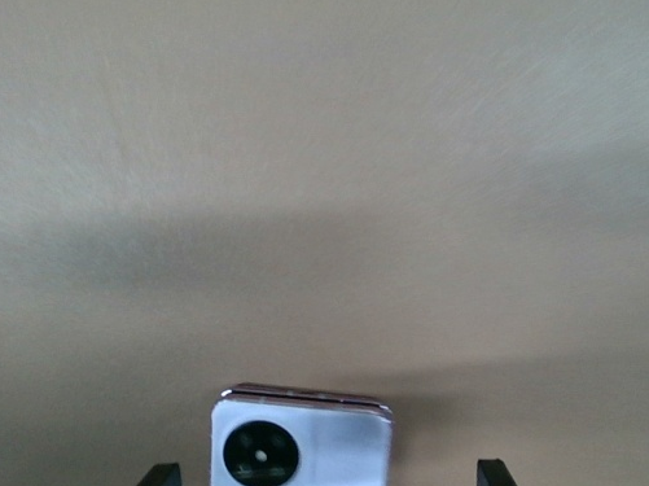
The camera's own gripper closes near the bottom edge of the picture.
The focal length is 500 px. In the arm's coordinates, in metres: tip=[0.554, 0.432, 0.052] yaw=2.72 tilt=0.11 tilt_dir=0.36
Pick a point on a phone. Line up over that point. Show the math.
Phone: at (298, 454)
Spot straight below the gripper: (342, 416)
Gap right in the image ≈ -0.018 m
Gap up in the image ≈ -0.016 m
Image right, in the arm's axes = (cos(yaw), sin(yaw)) = (cos(2.72), sin(2.72)) = (-0.912, 0.409)
Image up, in the arm's axes = (-sin(yaw), cos(yaw)) = (-0.409, -0.912)
Move = gap right × image right + gap up × image up = -0.018 × (-0.912, 0.409) + (-0.016) × (-0.409, -0.912) = (0.023, 0.007) m
New position = tip + move = (0.554, 0.432) + (0.023, 0.007) = (0.577, 0.439) m
Distance to move = √(0.023² + 0.007²) = 0.024 m
Lined up to begin with (within 0.02 m)? 0.024 ≥ 0.02, so no
